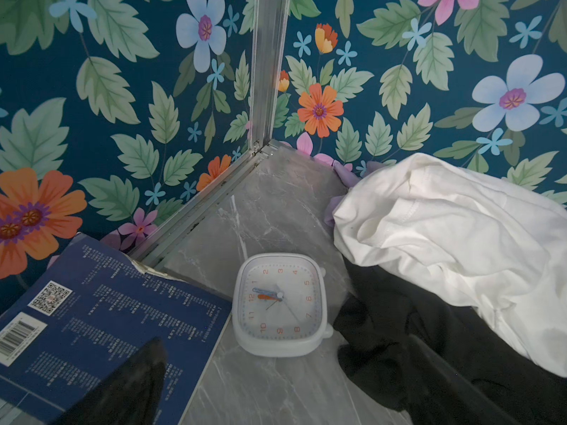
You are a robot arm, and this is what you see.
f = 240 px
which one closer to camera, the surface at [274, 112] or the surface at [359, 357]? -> The surface at [359, 357].
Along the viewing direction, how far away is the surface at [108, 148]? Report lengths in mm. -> Roughly 256 mm.
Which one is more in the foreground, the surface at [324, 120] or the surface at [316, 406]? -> The surface at [316, 406].
